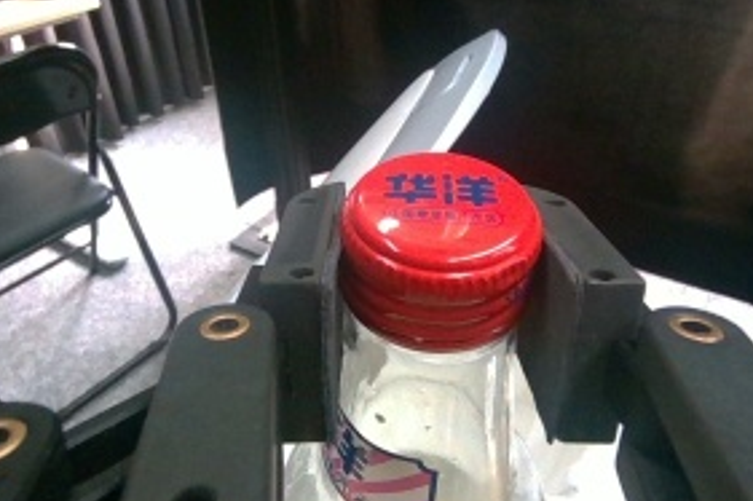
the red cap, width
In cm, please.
2.9 centimetres
